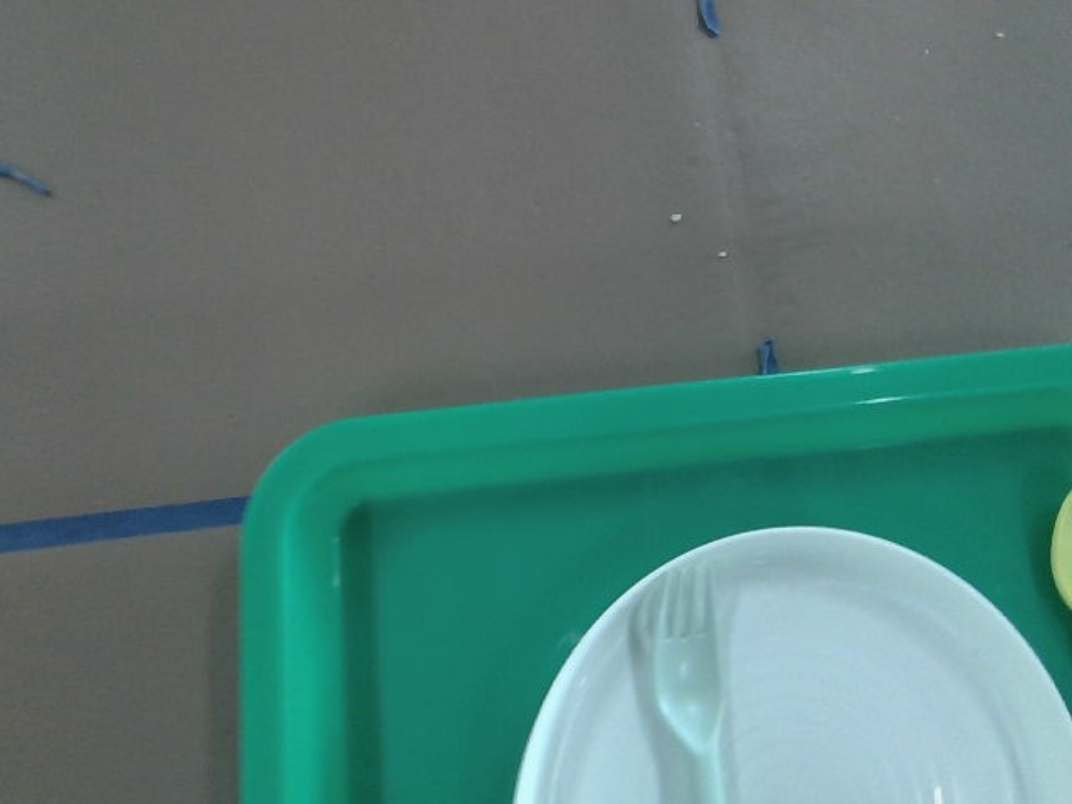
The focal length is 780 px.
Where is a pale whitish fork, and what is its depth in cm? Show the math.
Location: (679, 662)
Opposite edges: (637, 688), (722, 681)
Size in pixels = sqrt((722 - 637)^2 + (688 - 681)^2) = 85 px
True size: about 2.8 cm
Depth = focal length * true size / size in pixels = 780 * 2.8 / 85 = 25.7 cm
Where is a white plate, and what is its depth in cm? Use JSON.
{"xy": [880, 685], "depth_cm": 25.9}
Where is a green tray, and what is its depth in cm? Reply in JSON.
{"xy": [432, 553], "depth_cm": 27.0}
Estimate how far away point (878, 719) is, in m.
0.258
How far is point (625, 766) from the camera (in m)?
0.253
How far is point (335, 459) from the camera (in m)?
0.245
